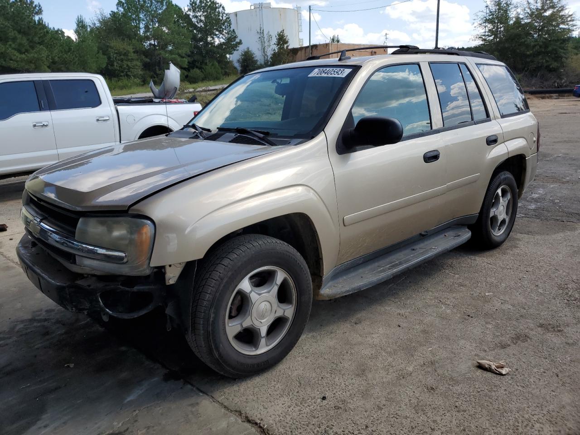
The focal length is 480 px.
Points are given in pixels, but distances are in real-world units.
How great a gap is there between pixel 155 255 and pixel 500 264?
3247mm

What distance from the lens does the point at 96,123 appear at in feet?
25.7

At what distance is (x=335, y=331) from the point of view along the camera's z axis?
10.6 feet

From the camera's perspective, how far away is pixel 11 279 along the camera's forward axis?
4250mm

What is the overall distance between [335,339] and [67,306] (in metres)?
1.62

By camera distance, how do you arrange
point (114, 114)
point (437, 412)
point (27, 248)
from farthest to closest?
point (114, 114), point (27, 248), point (437, 412)

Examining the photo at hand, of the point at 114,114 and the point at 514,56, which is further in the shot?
the point at 514,56

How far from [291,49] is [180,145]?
63542mm

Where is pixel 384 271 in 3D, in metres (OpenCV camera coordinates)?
(0.64, 0.36, 3.27)

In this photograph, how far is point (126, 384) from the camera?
2693 mm

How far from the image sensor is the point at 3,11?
39.6m

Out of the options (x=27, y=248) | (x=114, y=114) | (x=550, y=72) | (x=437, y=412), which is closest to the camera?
(x=437, y=412)

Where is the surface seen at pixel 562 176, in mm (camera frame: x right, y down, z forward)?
(4315, -656, 7617)

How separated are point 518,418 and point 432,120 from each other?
7.12 ft

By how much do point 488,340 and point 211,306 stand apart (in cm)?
181

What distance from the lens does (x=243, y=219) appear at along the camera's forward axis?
8.08 ft

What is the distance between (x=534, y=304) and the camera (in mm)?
3525

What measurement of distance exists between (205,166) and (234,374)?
115 centimetres

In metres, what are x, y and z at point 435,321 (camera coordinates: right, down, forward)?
(1.00, 0.72, 3.32)

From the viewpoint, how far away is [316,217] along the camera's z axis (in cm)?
281

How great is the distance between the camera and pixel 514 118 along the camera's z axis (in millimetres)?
4555

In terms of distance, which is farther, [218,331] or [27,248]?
[27,248]

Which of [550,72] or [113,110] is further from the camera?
[550,72]
